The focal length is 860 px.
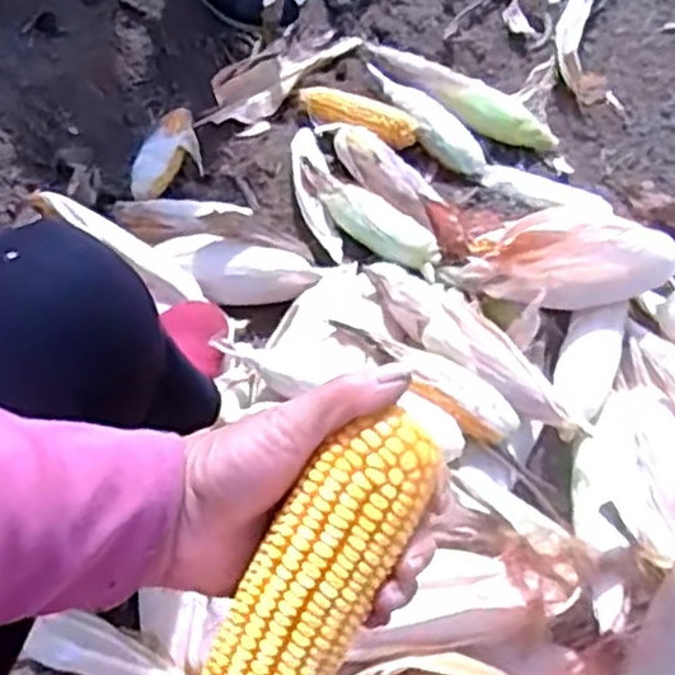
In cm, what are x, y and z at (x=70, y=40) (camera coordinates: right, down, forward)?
(-38.2, -42.6, 118.8)

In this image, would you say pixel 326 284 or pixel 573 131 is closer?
pixel 326 284

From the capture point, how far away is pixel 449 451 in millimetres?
792

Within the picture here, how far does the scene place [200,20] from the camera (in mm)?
1248

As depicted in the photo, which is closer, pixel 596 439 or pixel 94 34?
pixel 596 439

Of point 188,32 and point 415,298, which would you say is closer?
point 415,298

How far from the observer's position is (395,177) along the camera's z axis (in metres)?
1.002

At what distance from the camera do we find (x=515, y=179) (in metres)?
1.088

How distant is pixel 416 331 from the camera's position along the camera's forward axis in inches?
33.68

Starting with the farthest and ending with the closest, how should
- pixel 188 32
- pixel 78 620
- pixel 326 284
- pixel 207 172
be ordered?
1. pixel 188 32
2. pixel 207 172
3. pixel 326 284
4. pixel 78 620

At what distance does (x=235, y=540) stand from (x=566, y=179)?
0.866 meters

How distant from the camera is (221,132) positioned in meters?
1.154

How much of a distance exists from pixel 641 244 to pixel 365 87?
48.6 cm

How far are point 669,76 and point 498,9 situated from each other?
0.267 meters

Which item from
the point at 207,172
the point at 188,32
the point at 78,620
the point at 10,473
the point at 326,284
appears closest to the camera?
the point at 10,473

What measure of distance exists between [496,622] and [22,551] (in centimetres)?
48.2

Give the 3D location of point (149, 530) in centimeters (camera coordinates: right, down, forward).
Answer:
(-7.6, 7.8, 34.4)

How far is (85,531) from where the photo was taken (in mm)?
329

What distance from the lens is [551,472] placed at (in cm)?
88.6

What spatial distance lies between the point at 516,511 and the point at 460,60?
27.60 inches

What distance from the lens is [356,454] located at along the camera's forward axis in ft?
1.139

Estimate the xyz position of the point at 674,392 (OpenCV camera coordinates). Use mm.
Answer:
(342, 55, 901)

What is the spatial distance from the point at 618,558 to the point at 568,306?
0.893 ft
